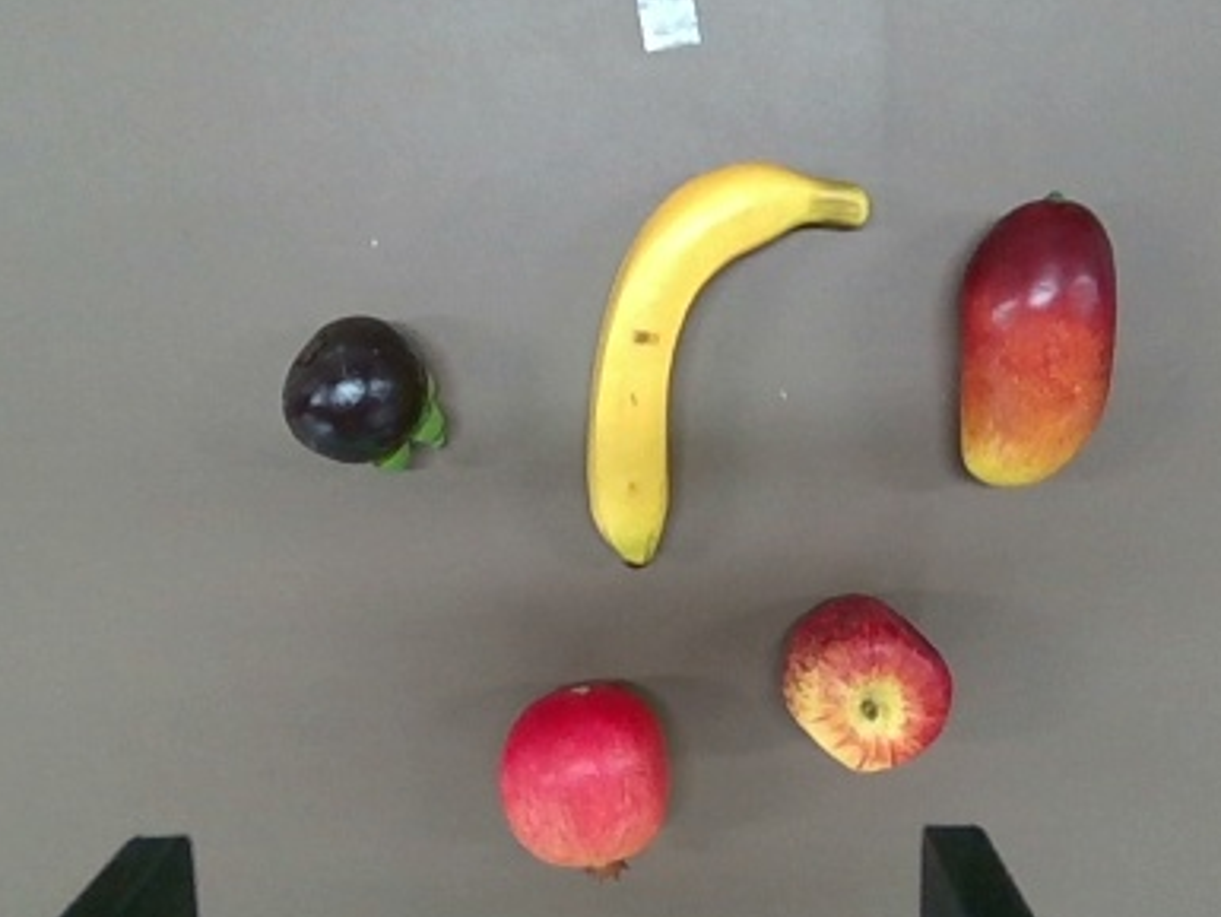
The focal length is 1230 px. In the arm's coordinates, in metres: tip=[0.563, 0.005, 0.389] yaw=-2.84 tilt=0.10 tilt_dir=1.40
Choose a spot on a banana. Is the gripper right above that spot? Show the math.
Banana: pixel (737, 207)
Going straight down, the gripper lands at: (660, 388)
Offset right in the image ≈ 0.033 m
Offset up in the image ≈ 0.075 m
Image right, in the arm's axes = (cos(yaw), sin(yaw)) = (cos(-2.84), sin(-2.84)) = (-0.955, -0.297)
Image up, in the arm's axes = (-sin(yaw), cos(yaw)) = (0.297, -0.955)
Move = offset right · image right + offset up · image up = 0.033 · (-0.955, -0.297) + 0.075 · (0.297, -0.955) = (-0.009, -0.081) m
Target = tip + move = (0.563, 0.005) + (-0.009, -0.081) = (0.554, -0.076) m
Length of the move = √((-0.009)² + (-0.081)²) = 0.081 m
Lined up (within 0.02 m)? 0.081 ≥ 0.02, so no
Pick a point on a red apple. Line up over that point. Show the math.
Red apple: pixel (864, 674)
Going straight down, the gripper lands at: (660, 388)
Offset right in the image ≈ 0.084 m
Offset up in the image ≈ -0.117 m
Image right, in the arm's axes = (cos(yaw), sin(yaw)) = (cos(-2.84), sin(-2.84)) = (-0.955, -0.297)
Image up, in the arm's axes = (-sin(yaw), cos(yaw)) = (0.297, -0.955)
Move = offset right · image right + offset up · image up = 0.084 · (-0.955, -0.297) + (-0.117) · (0.297, -0.955) = (-0.115, 0.087) m
Target = tip + move = (0.563, 0.005) + (-0.115, 0.087) = (0.448, 0.092) m
Length of the move = √((-0.115)² + 0.087²) = 0.144 m
Lined up already (within 0.02 m)? 0.144 ≥ 0.02, so no
